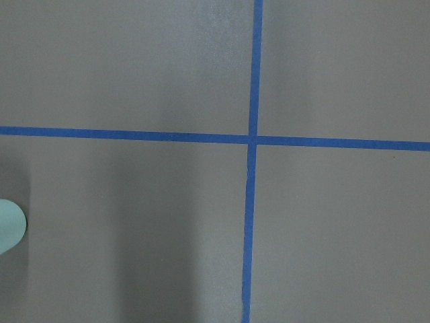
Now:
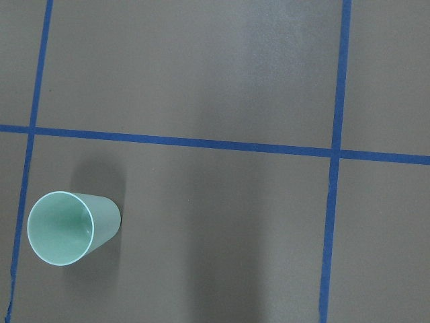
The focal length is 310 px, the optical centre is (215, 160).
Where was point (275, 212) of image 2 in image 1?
[194, 203]
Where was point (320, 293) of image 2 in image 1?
[243, 282]
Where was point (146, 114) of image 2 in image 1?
[49, 104]
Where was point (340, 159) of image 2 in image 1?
[257, 146]
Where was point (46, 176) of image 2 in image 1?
out of view
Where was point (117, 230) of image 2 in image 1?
[22, 235]
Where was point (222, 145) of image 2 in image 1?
[136, 135]
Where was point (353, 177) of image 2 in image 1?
[270, 164]
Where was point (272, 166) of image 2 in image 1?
[190, 156]
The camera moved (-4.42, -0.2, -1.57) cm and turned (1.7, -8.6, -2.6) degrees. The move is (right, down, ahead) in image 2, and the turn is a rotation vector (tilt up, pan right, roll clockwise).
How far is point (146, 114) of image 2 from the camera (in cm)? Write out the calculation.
Match in image 1: (49, 104)
Lens distortion: small
Corrected for the turn = (49, 104) rotated by (-1.7, 8.6, 2.6) degrees = (108, 111)
Shift in x = 108 − 146 = -38 px
Pixels from centre = 108 − 215 = -107 px
Depth = (focal length × move right − pixels from centre × move ahead) ÷ shift = (310 × (-4.42) − (-107) × (-1.57)) ÷ (-38) = (-1370.2 − 167.99) ÷ (-38) = -1538.19 ÷ (-38) = 40.5 cm
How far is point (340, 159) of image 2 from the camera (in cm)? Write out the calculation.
Match in image 1: (257, 146)
Lens distortion: small
Corrected for the turn = (257, 146) rotated by (-1.7, 8.6, 2.6) degrees = (306, 158)
Shift in x = 306 − 340 = -34 px
Pixels from centre = 306 − 215 = 91 px
Depth = (focal length × move right − pixels from centre × move ahead) ÷ shift = (310 × (-4.42) − 91 × (-1.57)) ÷ (-34) = (-1370.2 − (-142.87)) ÷ (-34) = -1227.33 ÷ (-34) = 36.1 cm
